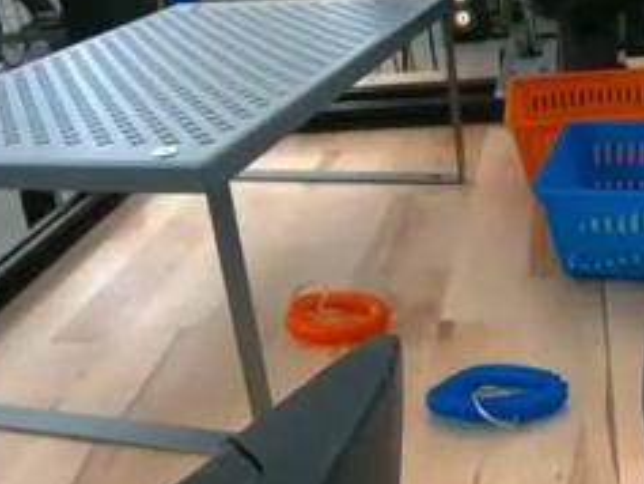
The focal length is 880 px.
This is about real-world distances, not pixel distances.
How far does point (4, 33) sit from point (389, 175)?
402.2 cm
Is point (63, 167) farther from the camera than point (536, 91)?
no
Estimate the distance that separates point (17, 28) and point (1, 148).
450.1 cm
Point (63, 167) and point (460, 447): distance?
19.6 cm
Camera distance of point (17, 28)?
456.2 cm
Tell me the distance between the camera and point (460, 447).
36.9 cm
Does the gap between the lens and point (4, 33) exceed 800 cm?
no
Quick one: depth of point (1, 148)?
39.0 cm
